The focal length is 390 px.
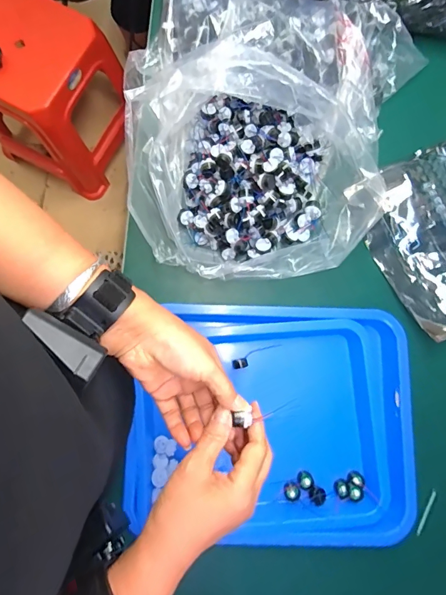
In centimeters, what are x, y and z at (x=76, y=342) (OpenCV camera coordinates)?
(-11.2, 3.2, 30.3)

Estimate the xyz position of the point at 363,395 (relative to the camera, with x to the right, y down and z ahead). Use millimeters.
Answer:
(200, 134, 605)

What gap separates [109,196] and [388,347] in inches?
43.77

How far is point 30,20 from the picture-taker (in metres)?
0.864

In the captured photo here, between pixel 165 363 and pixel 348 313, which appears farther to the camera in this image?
pixel 348 313

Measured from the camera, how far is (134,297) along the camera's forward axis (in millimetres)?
334

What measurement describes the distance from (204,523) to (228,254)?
0.331m

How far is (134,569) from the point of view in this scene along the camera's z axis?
33.9 cm

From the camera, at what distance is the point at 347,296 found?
2.103ft

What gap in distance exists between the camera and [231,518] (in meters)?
0.349

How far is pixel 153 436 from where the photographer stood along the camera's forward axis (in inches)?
22.48

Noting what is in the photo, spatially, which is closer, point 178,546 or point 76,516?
point 76,516

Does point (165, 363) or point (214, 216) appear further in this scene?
point (214, 216)

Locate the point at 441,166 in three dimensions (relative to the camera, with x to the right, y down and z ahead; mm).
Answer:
(337, -206, 597)

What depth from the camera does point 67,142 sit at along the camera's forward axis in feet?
3.419

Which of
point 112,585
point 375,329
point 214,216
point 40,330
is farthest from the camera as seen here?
point 375,329

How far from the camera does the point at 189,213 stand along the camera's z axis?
0.562 m

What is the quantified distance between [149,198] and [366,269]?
0.351 metres

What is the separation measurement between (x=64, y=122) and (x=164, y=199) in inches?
25.33

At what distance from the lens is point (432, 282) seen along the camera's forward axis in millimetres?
598

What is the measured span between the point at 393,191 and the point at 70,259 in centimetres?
47.9

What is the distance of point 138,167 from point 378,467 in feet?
1.743

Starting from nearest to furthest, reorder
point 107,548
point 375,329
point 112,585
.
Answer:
point 112,585 < point 107,548 < point 375,329
